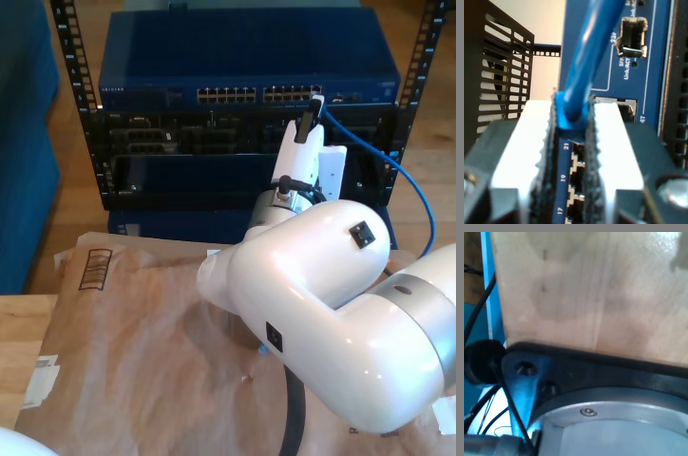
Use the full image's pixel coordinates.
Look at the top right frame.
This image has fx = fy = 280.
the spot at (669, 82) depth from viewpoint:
11cm
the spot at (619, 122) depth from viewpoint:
9cm
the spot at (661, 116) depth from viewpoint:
11cm
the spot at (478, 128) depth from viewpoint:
38cm
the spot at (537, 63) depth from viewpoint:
101cm
